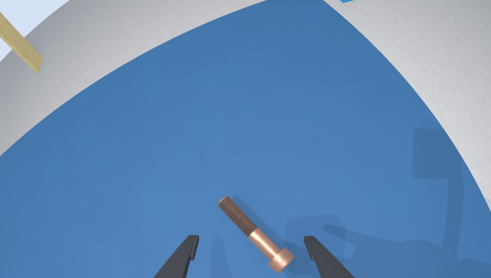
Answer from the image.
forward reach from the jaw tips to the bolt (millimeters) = 19
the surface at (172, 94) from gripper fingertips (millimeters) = 187
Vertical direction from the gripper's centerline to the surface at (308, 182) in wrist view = up
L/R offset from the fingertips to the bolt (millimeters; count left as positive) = -5
